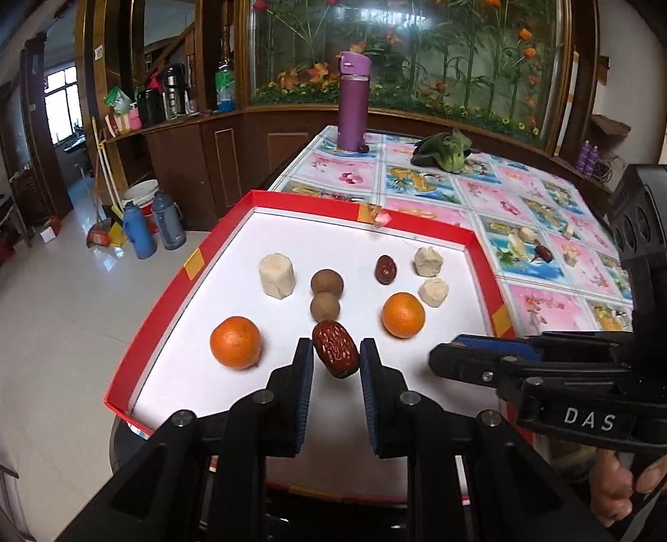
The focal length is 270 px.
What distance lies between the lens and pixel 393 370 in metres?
0.093

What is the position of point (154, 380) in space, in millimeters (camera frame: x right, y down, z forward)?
(-124, 74, 144)

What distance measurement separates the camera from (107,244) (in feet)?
4.729

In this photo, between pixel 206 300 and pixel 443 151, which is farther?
pixel 443 151

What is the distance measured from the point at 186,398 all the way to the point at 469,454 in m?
0.160

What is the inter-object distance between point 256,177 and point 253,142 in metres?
0.220

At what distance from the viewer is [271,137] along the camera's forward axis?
4.188ft

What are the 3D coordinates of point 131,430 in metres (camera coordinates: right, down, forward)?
(-0.134, 0.104, 0.115)

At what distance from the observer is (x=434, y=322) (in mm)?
202

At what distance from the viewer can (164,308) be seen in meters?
0.166

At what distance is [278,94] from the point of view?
46.11 inches

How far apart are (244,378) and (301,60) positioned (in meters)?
1.450

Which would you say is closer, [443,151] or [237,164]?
[443,151]

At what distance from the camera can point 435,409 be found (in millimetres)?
69

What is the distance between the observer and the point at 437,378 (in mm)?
165

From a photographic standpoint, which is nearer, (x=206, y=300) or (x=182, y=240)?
(x=206, y=300)

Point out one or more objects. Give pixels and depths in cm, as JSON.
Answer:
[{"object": "red-rimmed white tray", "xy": [484, 258], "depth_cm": 23.7}, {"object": "wrinkled red date", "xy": [336, 348], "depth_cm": 11.4}, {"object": "green vegetable", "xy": [444, 152], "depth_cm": 45.2}, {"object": "purple bottle", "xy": [354, 108], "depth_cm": 47.2}]

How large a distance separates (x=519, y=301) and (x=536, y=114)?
156.4 cm
